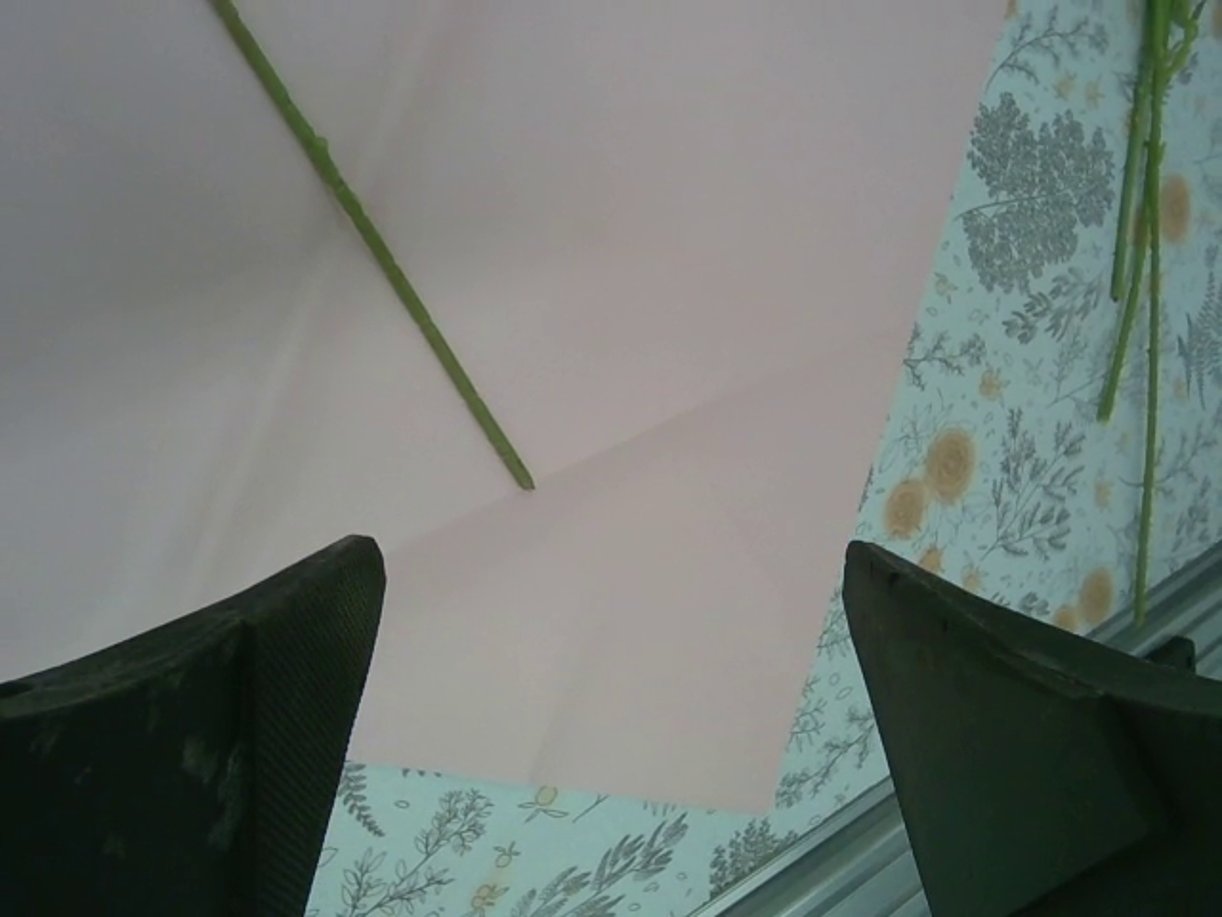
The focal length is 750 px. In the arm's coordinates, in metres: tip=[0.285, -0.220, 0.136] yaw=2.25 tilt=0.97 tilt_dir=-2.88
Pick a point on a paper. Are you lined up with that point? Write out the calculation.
Paper: at (659, 214)
Going straight down, the gripper lands at: (426, 508)
Gap right in the image ≈ 0.092 m
Gap up in the image ≈ 0.113 m
Image right, in the arm's axes = (cos(yaw), sin(yaw)) = (cos(2.25), sin(2.25)) = (-0.628, 0.778)
Image up, in the arm's axes = (-sin(yaw), cos(yaw)) = (-0.778, -0.628)
Move = gap right × image right + gap up × image up = 0.092 × (-0.628, 0.778) + 0.113 × (-0.778, -0.628) = (-0.146, 0.001) m
Target = tip + move = (0.285, -0.220) + (-0.146, 0.001) = (0.139, -0.219) m
Length of the move = √((-0.146)² + 0.001²) = 0.146 m
Lined up (within 0.02 m)? 0.146 ≥ 0.02, so no
